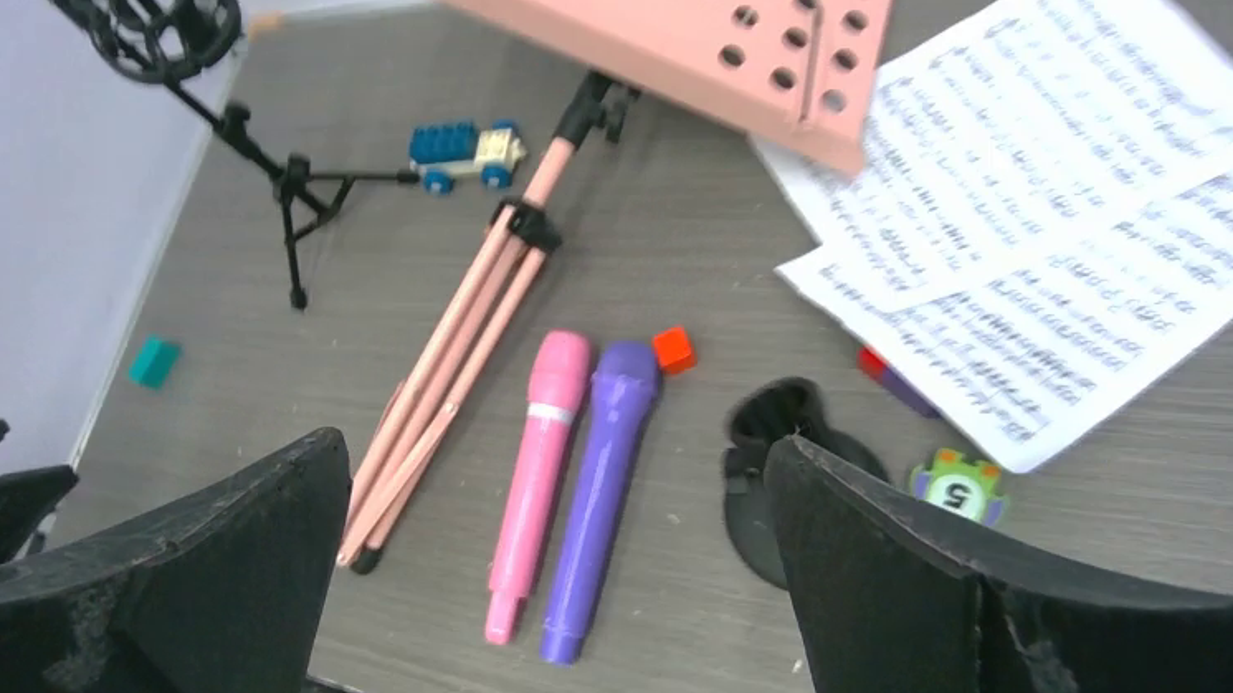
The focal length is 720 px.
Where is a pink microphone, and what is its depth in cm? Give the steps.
Pixel: (561, 361)
Opposite edges: (493, 643), (571, 333)
Span in the image = √((571 − 493)² + (643 − 333)²) = 320 px
True span ≈ 23.2 cm
Depth = focal length × true span / span in the image = 720 × 23.2 / 320 = 52.2 cm
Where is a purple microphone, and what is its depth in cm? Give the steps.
Pixel: (623, 377)
Opposite edges: (569, 663), (632, 342)
Span in the image = √((632 − 569)² + (663 − 342)²) = 327 px
True span ≈ 22.9 cm
Depth = focal length × true span / span in the image = 720 × 22.9 / 327 = 50.4 cm
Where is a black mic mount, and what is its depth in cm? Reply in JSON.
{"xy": [157, 19], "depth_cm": 44.8}
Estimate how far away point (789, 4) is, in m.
0.553
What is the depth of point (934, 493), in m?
0.445
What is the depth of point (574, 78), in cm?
68.3
